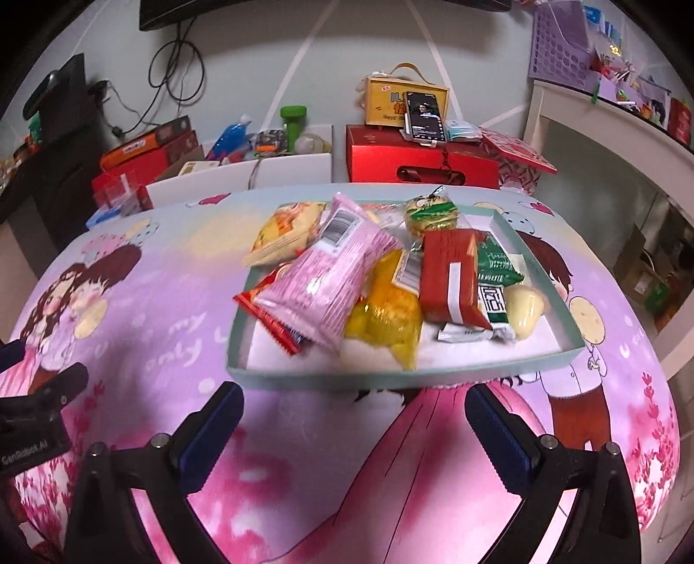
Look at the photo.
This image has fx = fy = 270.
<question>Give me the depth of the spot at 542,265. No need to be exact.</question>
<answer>268 mm.</answer>
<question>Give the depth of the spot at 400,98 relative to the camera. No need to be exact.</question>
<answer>495 mm.</answer>
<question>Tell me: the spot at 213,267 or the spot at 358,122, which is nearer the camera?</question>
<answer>The spot at 213,267.</answer>
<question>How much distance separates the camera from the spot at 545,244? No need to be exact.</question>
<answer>297 mm.</answer>
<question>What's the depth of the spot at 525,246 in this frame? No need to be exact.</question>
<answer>259 mm.</answer>
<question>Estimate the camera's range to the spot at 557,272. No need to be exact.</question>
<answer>259 mm.</answer>
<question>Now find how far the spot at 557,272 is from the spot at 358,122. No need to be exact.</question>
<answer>644 mm.</answer>
